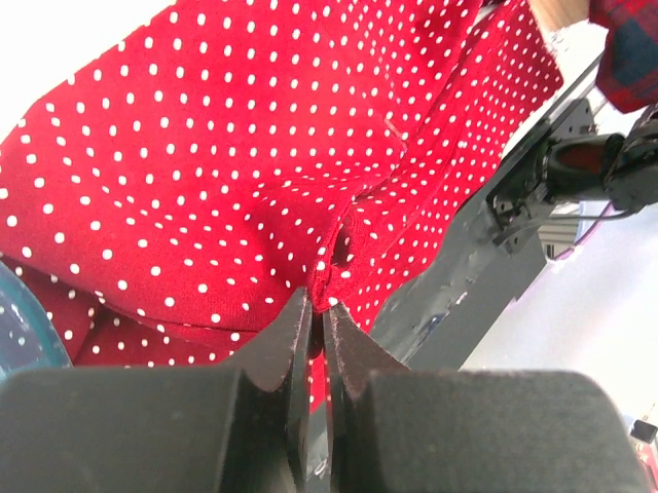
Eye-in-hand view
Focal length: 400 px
Need depth of the spot at pixel (221, 174) from the camera.
A) 0.045 meters
B) 0.472 meters
C) 0.098 meters
D) 0.215 meters
D
Looking at this photo, is the spot at pixel (517, 281) farther from the camera than the spot at pixel (171, 81)?
A) No
B) Yes
B
please estimate depth for the spot at pixel (183, 282)
A) 0.085 meters
B) 0.182 meters
B
How far is the spot at pixel (183, 282) from the spot at pixel (60, 216)?
A) 0.012 meters
B) 0.006 meters
C) 0.026 meters
D) 0.056 meters
D
Between the spot at pixel (49, 22) and the spot at pixel (517, 281), what's the distance?
A) 0.213 meters
B) 0.109 meters
C) 0.415 meters
C
